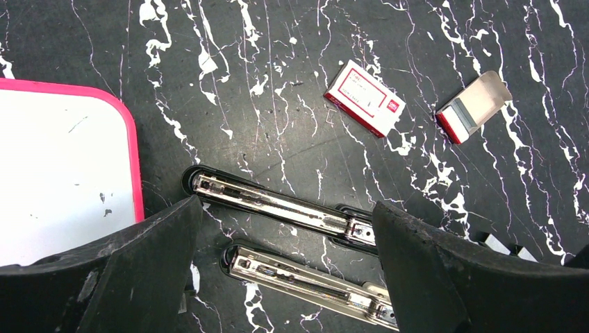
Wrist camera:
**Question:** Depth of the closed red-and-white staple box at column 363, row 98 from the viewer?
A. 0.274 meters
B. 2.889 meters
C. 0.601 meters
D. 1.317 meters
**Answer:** A

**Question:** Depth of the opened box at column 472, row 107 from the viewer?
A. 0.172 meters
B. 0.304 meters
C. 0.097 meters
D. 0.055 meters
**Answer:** B

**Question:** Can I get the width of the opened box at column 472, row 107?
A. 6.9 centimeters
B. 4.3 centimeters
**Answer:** B

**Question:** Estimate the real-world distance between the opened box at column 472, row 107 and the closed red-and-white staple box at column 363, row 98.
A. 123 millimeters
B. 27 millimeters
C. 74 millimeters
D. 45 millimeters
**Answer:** A

